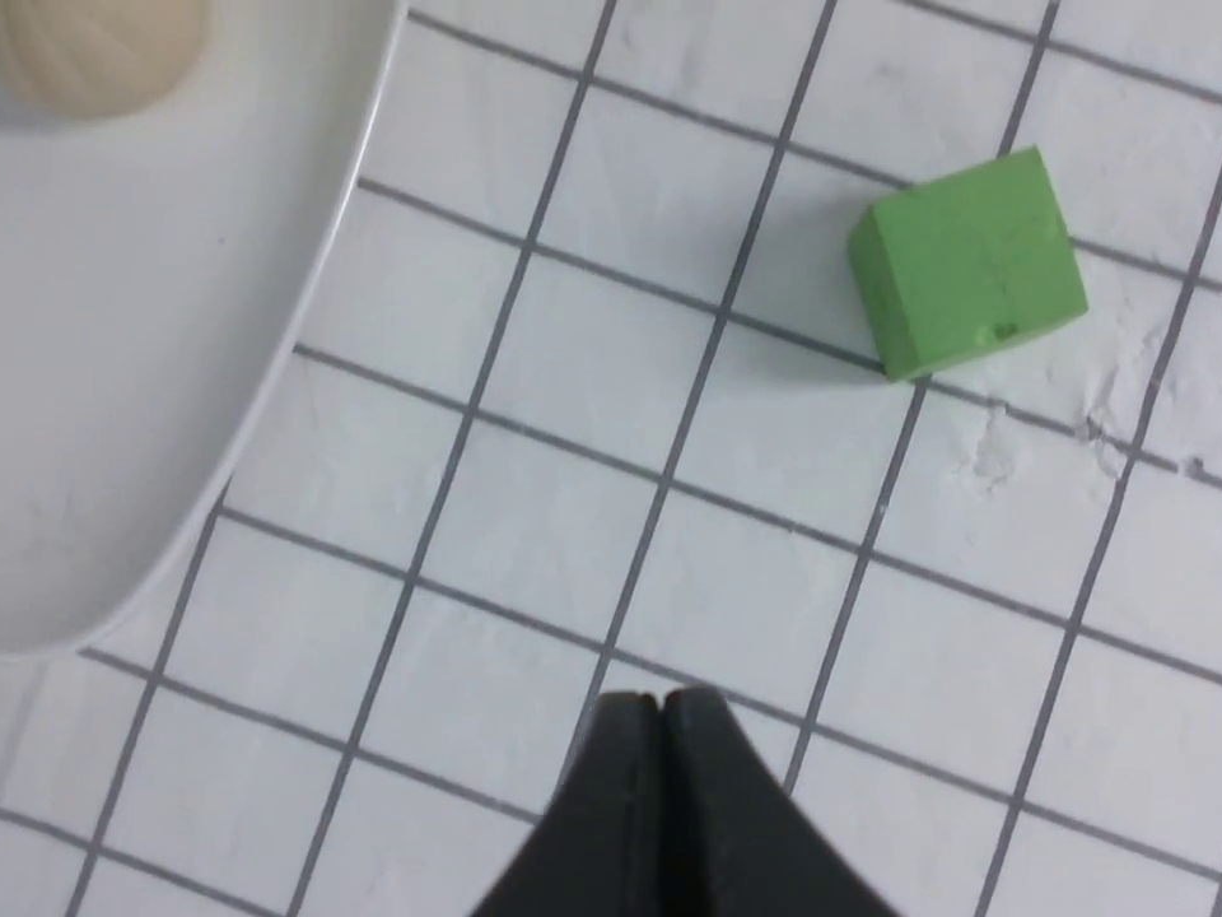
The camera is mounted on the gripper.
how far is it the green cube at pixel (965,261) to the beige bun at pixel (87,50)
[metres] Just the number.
0.184
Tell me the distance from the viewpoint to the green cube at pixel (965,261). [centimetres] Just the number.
22.2
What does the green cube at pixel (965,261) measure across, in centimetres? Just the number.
4.2
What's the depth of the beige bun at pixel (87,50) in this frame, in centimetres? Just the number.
24.2
